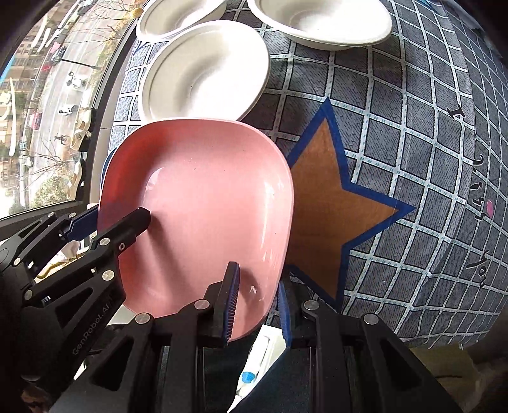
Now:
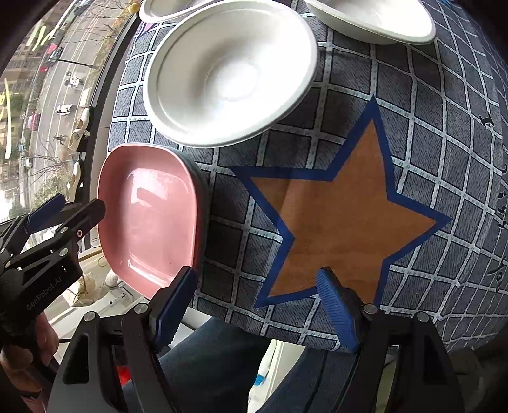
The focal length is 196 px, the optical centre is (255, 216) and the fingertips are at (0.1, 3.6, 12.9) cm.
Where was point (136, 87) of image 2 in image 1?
[133, 96]
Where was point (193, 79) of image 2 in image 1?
[179, 91]
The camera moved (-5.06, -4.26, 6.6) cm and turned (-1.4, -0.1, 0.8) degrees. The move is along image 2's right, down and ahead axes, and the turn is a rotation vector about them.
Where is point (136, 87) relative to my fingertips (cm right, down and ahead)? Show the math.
Match in image 1: (133, 96)
Lens distortion: too large to triangulate
Depth by eye: about 16.0 cm
Right of the camera: about -14.1 cm
Down from the camera: about -15.2 cm
Offset = (right, down, depth) - fingertips = (-14.1, -15.2, 16.0) - (0.1, 3.6, 12.9) = (-14.2, -18.8, 3.1) cm
If I closed now, would that point be between the fingertips? no
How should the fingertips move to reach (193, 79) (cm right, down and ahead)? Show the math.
Match in image 1: (179, 91)
Lens distortion: too large to triangulate
Depth by eye: about 13.5 cm
Right of the camera: about -5.5 cm
Down from the camera: about -12.0 cm
Offset = (right, down, depth) - fingertips = (-5.5, -12.0, 13.5) - (0.1, 3.6, 12.9) = (-5.6, -15.6, 0.6) cm
If I closed now, would that point be between the fingertips? no
